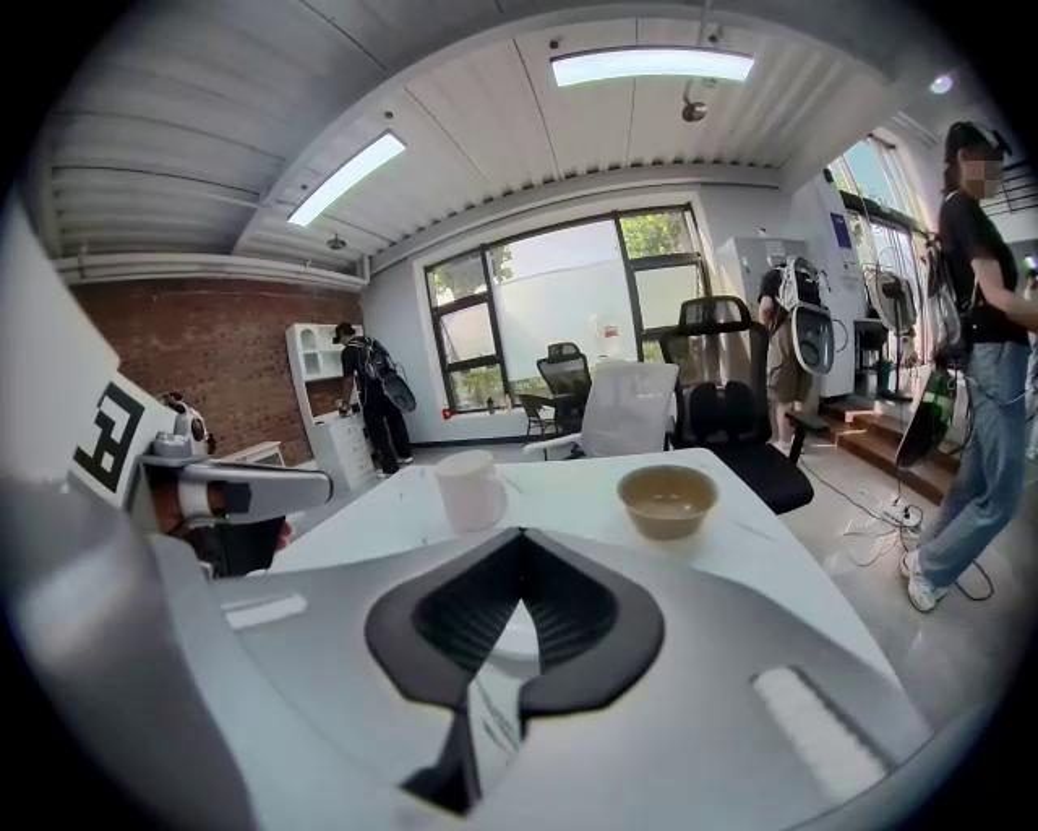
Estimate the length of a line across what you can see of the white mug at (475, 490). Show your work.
Real span ≈ 8.1 cm
Edge pixels: (443, 501), (500, 482)
Span in pixels = sqrt((500 - 443)^2 + (501 - 482)^2) = 60 px
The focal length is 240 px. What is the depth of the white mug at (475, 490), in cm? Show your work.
Distance from the camera = focal length * real span / span in pixels = 240 * 8.1 / 60 = 32.4 cm
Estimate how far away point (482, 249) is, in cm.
280.7
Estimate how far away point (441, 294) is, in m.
3.157
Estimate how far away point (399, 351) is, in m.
3.165
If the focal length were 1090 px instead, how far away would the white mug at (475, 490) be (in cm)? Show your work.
Distance from the camera = focal length * real span / span in pixels = 1090 * 8.1 / 60 = 147.2 cm
